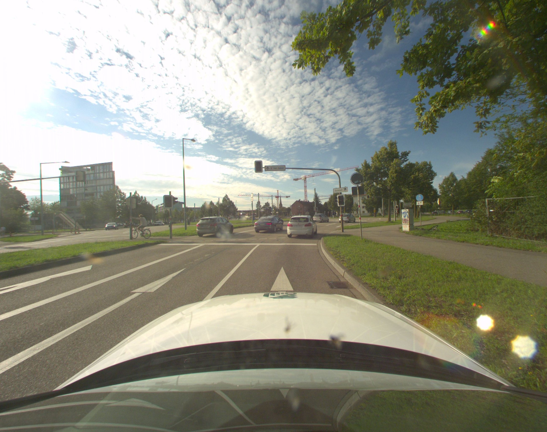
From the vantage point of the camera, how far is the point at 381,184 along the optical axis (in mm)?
28618

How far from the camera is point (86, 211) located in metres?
54.2

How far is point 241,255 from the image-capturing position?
8.04 m

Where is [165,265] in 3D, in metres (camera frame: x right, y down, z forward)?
(-3.64, 1.62, 6.65)

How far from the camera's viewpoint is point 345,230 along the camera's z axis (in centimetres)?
1892

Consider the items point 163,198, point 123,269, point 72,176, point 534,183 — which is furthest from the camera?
point 72,176

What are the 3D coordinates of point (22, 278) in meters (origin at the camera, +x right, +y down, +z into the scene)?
(-6.71, 1.65, 5.39)

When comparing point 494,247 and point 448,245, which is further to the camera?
point 448,245

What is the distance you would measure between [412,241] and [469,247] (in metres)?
2.26

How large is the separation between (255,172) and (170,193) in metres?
6.65

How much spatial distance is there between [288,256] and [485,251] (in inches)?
249

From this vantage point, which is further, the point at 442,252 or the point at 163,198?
the point at 163,198

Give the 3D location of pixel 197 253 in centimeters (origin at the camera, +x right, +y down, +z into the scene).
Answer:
(-342, 162, 878)

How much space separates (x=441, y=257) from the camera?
611 cm

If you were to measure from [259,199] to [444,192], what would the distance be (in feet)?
155

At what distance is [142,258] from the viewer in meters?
7.76

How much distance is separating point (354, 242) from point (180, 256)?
7.69 metres

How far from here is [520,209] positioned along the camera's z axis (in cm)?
867

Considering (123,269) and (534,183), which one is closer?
(123,269)

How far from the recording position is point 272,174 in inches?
680

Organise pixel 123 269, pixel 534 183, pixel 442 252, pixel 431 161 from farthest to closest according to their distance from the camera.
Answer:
pixel 431 161 → pixel 534 183 → pixel 442 252 → pixel 123 269

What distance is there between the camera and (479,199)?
12013 mm

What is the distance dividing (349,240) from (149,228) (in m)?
14.6
